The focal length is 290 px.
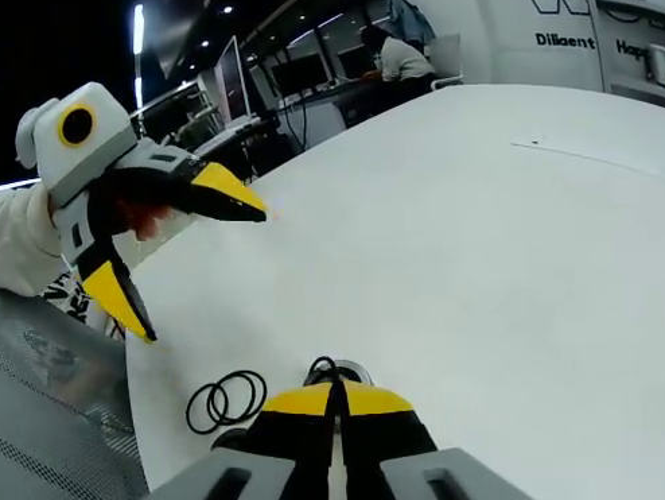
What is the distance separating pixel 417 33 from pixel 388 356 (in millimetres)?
2473

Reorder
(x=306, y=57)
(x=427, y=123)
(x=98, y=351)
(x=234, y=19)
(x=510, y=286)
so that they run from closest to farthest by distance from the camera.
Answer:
(x=510, y=286)
(x=98, y=351)
(x=427, y=123)
(x=306, y=57)
(x=234, y=19)

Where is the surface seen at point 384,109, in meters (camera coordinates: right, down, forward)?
(0.385, -1.033, 1.903)

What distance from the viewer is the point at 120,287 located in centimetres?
12.4

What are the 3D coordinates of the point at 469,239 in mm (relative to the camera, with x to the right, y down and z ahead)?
(116, -9, 223)

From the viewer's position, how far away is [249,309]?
0.251 meters

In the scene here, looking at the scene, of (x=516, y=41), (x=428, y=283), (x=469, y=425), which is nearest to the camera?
(x=469, y=425)

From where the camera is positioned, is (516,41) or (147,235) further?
(516,41)

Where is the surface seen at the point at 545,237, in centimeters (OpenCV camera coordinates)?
(17.6, -1.0, 18.8)

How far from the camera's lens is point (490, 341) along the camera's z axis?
0.146 meters

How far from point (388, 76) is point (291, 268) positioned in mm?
1942

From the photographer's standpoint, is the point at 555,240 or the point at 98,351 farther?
the point at 98,351

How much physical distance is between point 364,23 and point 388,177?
3.812 metres

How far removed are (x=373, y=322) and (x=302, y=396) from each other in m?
0.113

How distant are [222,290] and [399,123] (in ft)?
1.756

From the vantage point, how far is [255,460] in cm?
5.1

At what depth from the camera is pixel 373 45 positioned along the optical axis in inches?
67.47

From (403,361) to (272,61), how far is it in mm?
5247

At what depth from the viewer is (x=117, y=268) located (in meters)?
0.133

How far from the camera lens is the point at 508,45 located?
1456 millimetres

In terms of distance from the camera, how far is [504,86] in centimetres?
69.4

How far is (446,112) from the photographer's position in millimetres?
573
